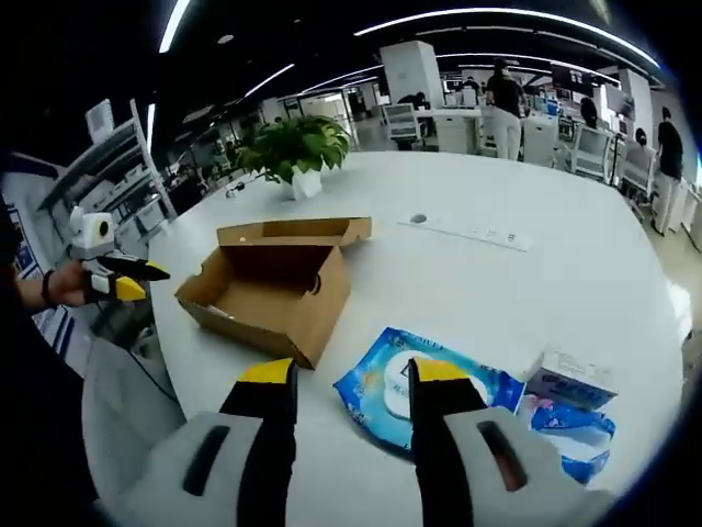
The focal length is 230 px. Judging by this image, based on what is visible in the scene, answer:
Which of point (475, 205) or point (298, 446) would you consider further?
point (475, 205)

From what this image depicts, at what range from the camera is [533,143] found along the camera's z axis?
1.75 m

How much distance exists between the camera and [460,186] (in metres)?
0.61

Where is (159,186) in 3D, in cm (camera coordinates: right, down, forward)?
(-183.0, -70.3, 155.1)

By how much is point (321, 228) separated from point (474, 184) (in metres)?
0.47

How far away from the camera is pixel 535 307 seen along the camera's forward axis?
0.25m

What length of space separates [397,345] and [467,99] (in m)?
5.14

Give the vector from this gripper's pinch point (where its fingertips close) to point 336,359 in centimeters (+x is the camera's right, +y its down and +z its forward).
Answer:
(-3.2, 7.4, 15.4)

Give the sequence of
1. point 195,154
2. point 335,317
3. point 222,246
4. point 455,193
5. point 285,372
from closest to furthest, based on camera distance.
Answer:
point 285,372, point 335,317, point 222,246, point 455,193, point 195,154

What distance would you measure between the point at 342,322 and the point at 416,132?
10.433 ft

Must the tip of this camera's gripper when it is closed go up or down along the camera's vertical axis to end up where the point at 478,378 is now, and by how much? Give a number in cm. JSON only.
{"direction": "down", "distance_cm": 6.1}

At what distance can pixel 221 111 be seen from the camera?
4.16 m

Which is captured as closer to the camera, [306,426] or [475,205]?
[306,426]

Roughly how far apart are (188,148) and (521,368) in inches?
254.05

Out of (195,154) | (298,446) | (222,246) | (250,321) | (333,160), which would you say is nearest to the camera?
(298,446)

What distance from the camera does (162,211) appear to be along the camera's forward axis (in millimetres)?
1738

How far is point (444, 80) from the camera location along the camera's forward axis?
147.35 inches

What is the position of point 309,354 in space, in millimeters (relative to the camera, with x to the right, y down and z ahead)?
(-52, 116, 265)

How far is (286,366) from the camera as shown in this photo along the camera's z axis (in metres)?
0.09

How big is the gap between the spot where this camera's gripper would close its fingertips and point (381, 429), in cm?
11.0

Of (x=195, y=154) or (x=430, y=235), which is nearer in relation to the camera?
(x=430, y=235)

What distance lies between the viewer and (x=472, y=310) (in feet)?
0.94

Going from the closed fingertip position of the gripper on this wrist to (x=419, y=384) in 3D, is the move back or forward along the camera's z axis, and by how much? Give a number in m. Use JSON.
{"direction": "back", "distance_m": 0.050}

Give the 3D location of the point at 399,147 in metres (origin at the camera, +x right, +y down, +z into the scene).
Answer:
(0.761, -1.783, 3.323)

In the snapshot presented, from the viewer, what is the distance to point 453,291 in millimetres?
324

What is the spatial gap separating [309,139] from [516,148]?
94.23 inches

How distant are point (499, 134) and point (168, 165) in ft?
21.39
